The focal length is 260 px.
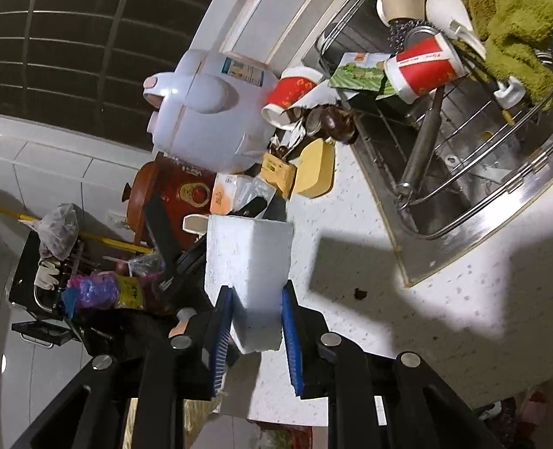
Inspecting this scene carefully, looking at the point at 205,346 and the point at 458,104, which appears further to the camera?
the point at 458,104

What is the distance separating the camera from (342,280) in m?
0.225

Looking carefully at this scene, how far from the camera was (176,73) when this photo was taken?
31.3 cm

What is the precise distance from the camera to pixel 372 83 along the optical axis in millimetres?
273

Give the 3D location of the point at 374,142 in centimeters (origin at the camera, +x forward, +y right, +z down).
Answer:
(22.6, 9.3, -7.6)

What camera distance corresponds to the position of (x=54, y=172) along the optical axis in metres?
0.601

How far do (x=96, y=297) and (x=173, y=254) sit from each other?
0.569 m

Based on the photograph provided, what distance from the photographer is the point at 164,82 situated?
0.315m

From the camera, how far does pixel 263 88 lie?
0.361m

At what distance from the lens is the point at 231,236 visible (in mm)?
125

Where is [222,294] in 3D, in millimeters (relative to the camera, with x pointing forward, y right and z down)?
(116, -25, 32)

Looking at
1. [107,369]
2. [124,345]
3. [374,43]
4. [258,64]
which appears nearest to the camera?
[107,369]

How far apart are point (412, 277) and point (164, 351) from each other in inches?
6.35

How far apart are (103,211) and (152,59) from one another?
1.798 feet

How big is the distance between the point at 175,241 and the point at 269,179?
165 millimetres

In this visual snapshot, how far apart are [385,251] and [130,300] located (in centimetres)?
74.1

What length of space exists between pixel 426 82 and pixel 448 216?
159 millimetres

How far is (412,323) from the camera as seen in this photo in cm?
15.3

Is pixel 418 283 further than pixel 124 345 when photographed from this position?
No

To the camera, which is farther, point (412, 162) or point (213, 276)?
point (412, 162)

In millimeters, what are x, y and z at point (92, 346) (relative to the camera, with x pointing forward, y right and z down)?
(634, -595, 404)

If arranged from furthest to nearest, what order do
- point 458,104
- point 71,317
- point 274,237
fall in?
1. point 71,317
2. point 458,104
3. point 274,237

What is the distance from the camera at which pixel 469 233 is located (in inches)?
5.25
